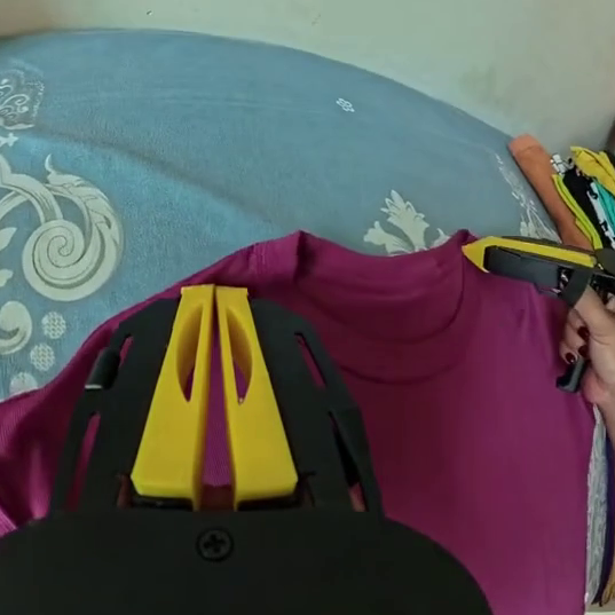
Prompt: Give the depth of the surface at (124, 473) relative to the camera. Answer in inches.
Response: Approx. 2.2 inches.

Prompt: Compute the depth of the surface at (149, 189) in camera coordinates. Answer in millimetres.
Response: Approx. 243 millimetres.

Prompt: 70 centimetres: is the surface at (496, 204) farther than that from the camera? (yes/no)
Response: No.

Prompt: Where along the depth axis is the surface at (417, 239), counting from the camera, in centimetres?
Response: Approx. 37.1 centimetres.

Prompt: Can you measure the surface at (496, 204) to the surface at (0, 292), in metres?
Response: Approx. 0.697 metres.

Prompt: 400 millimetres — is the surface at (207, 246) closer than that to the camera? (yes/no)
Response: Yes.

